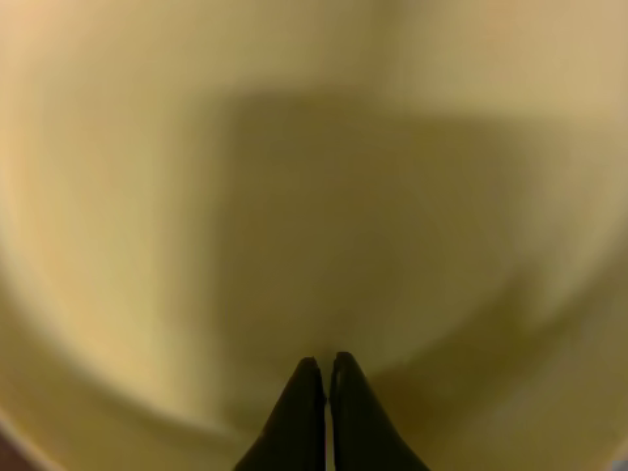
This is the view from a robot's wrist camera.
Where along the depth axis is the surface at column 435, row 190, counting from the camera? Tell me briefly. Around 99mm.
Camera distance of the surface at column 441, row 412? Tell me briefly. It's roughly 100mm from the lens.
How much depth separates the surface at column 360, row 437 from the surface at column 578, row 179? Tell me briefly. The surface at column 578, row 179 sits 27mm further back.
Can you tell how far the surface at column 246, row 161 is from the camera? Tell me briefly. Maybe 109mm.
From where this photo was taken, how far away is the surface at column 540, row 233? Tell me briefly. About 94mm from the camera.
